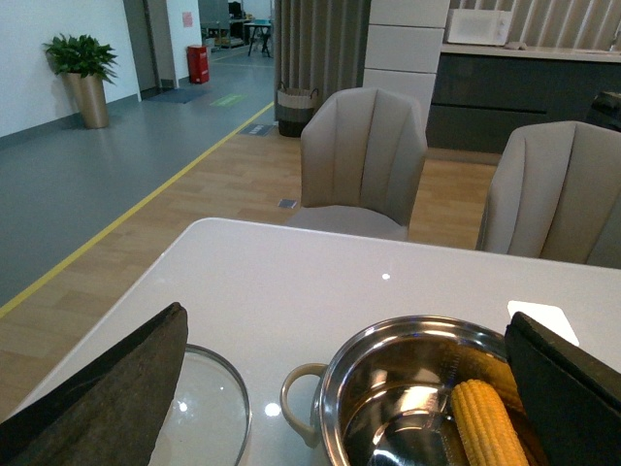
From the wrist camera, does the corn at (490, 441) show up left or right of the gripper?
I'm going with right.
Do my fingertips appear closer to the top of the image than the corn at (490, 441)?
Yes.
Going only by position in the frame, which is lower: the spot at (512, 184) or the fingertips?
The fingertips are lower in the frame.
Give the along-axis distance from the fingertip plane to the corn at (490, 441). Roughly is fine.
14 cm from the fingertips.
